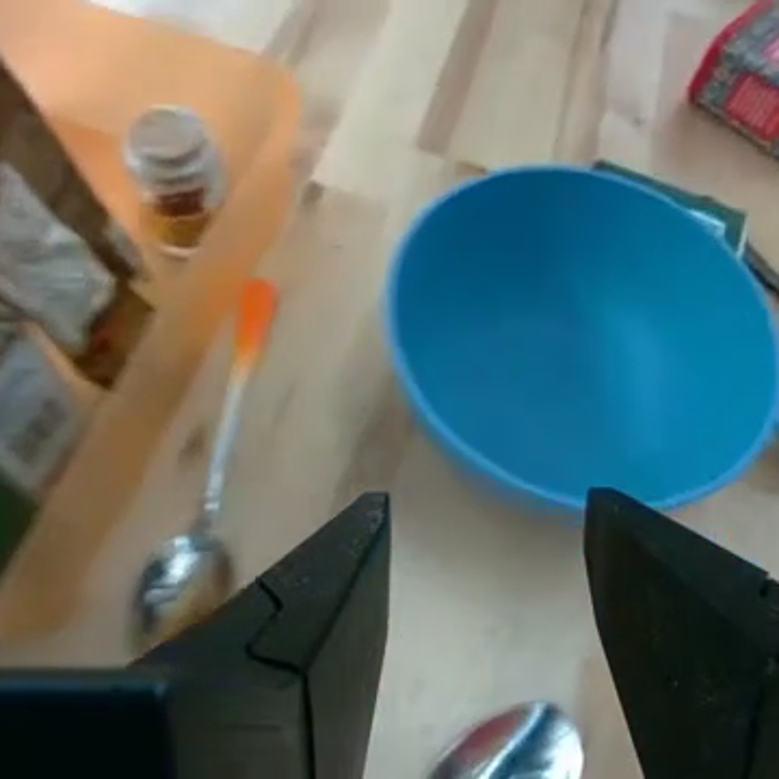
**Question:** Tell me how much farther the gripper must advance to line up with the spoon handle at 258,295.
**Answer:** About 22.2 cm, forward only.

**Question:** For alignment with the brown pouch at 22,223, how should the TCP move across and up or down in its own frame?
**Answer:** To line the gripper up with the brown pouch at 22,223 in its own frame, it should move 13.6 cm left and 3.2 cm up.

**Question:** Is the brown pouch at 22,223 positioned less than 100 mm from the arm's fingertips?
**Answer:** No

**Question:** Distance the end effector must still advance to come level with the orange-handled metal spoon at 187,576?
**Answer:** Estimated 11.4 cm.

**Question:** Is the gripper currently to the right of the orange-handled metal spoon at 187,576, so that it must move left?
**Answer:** Yes

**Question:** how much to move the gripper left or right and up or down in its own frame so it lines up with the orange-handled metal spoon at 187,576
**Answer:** It's 9.5 cm left and 8.9 cm down in the gripper's frame.

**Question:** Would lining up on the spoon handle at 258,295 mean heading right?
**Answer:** No

